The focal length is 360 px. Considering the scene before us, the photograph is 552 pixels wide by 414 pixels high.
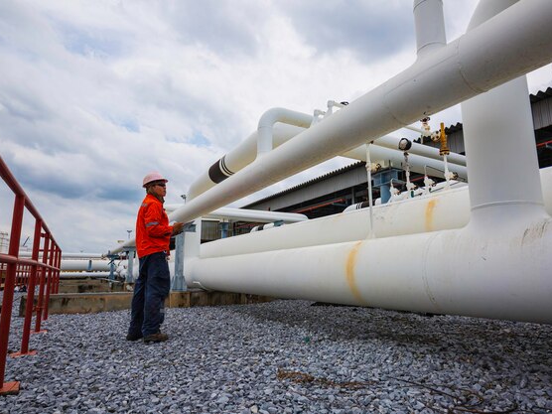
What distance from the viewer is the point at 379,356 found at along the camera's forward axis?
2091 millimetres

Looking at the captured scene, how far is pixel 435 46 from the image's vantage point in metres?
2.09

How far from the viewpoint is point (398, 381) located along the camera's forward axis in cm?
170

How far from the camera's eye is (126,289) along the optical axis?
299 inches

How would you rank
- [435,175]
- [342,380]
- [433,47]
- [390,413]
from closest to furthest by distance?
[390,413]
[342,380]
[433,47]
[435,175]

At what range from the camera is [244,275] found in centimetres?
366

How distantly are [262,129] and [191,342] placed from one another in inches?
71.6

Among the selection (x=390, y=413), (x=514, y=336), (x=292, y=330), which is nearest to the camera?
(x=390, y=413)

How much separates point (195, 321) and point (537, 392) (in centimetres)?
282

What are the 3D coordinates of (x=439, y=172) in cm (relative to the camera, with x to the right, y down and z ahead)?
(188, -40, 414)

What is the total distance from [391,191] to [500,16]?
2.40m

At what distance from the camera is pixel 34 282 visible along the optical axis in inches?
97.5

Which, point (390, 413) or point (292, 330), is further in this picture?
point (292, 330)

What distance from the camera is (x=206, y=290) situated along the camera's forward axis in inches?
196

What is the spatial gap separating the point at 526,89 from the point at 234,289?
3115 millimetres

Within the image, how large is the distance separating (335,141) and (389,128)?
0.33 metres

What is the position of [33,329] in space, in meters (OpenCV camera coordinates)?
(-2.16, 1.08, 3.22)

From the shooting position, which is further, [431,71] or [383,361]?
[383,361]

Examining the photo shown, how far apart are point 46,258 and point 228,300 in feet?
7.98

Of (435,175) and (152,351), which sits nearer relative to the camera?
(152,351)

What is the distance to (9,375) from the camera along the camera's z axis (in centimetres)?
184

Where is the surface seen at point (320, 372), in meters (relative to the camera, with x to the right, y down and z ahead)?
(0.23, 0.85, 1.84)

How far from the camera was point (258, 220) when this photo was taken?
7073 millimetres
